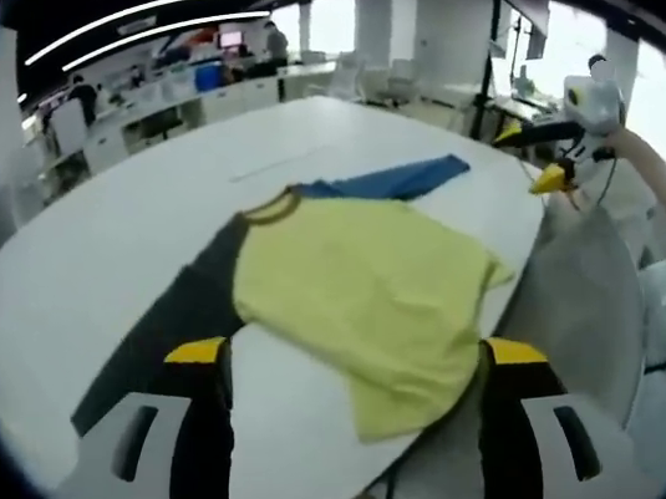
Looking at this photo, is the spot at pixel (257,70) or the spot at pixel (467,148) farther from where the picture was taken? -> The spot at pixel (257,70)
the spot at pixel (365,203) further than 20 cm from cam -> Yes
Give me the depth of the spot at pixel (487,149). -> 71.0 cm
